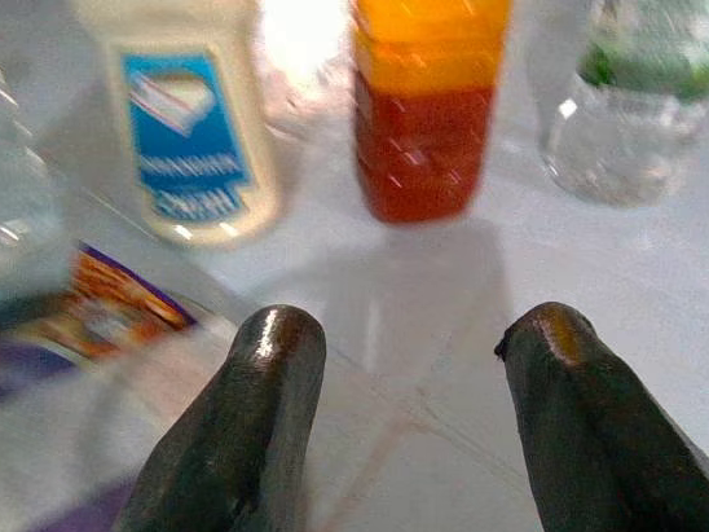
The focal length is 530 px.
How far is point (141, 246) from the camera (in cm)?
21.6
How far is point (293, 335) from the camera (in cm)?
8.6
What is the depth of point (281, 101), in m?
0.302
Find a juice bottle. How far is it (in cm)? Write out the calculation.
Position in the image: (427, 111)
Edges: (353, 111), (492, 111)
Size in the image = 492 - 353 = 139 px
Real size: about 5.7 cm
Distance from the camera = focal length * real size / size in the image = 530 * 5.7 / 139 = 21.7 cm
